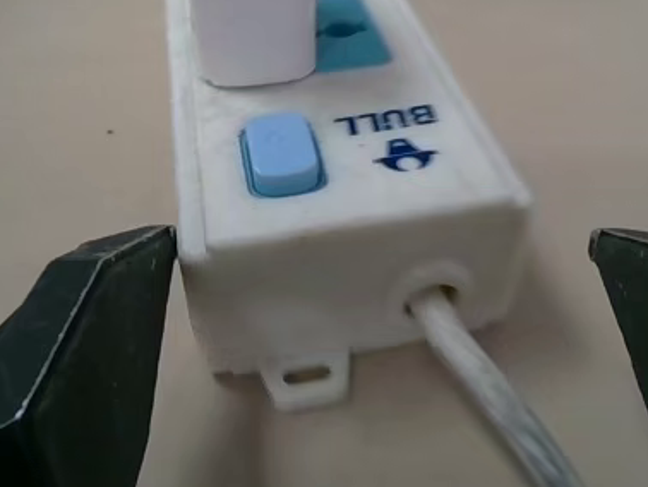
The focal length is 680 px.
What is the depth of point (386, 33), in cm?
15.3
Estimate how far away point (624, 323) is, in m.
0.095
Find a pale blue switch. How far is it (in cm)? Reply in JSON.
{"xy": [280, 148], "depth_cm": 11.7}
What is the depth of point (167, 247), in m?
0.104
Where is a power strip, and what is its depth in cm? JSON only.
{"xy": [386, 198], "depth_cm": 11.3}
